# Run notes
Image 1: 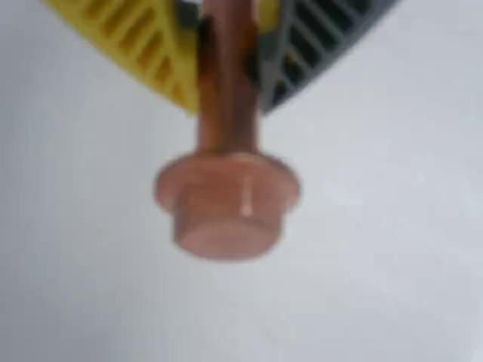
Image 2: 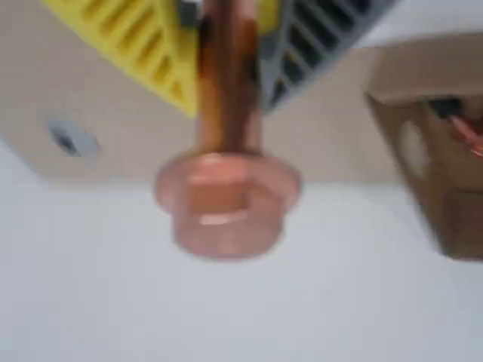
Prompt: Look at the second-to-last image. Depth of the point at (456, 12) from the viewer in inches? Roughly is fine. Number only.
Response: 8

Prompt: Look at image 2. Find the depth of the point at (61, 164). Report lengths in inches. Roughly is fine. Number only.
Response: 16

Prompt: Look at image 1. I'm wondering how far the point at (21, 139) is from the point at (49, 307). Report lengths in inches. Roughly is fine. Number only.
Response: 4

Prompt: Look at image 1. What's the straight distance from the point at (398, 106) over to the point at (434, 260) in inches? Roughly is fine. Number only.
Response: 4

